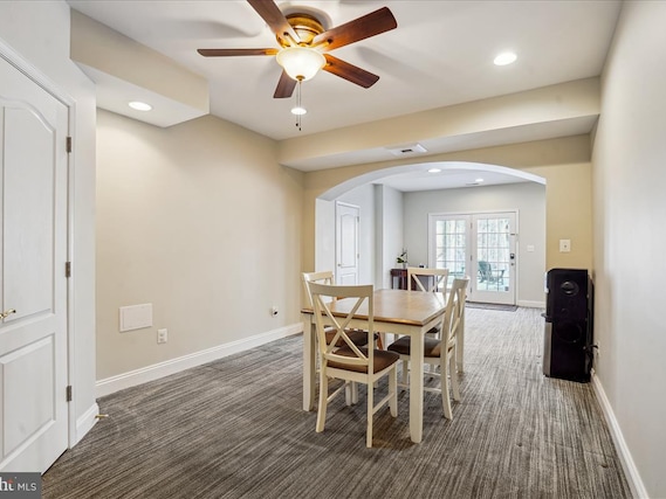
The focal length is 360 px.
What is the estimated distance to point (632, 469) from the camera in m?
1.76

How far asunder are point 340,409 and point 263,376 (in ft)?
3.27

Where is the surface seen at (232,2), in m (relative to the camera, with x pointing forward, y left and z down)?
(2.14, 0.60, -1.47)

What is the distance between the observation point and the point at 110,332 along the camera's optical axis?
3.03 metres

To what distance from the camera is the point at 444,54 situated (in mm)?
2691

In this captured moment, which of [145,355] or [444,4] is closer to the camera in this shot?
[444,4]

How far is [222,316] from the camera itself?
158 inches

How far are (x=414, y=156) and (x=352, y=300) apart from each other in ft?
7.11

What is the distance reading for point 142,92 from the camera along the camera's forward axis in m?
2.69

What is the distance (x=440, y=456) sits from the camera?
2.08 meters

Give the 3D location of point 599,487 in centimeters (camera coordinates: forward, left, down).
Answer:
(180, -134, 120)

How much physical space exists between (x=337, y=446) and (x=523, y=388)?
1.82m

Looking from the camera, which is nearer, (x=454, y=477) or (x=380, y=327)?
(x=454, y=477)

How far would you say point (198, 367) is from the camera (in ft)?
12.0

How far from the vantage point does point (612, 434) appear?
2.23 m

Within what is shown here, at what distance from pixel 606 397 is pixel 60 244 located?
12.1 ft

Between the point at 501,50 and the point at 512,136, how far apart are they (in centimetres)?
115

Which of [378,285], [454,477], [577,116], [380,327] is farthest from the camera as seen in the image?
[378,285]

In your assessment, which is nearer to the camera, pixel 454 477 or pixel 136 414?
pixel 454 477

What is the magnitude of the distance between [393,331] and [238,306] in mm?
2408

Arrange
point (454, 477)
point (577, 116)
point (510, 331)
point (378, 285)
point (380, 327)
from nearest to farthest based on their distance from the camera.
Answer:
point (454, 477)
point (380, 327)
point (577, 116)
point (510, 331)
point (378, 285)

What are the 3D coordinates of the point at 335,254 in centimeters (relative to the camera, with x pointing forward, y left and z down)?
(592, -4, 8)

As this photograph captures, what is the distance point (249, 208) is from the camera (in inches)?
172
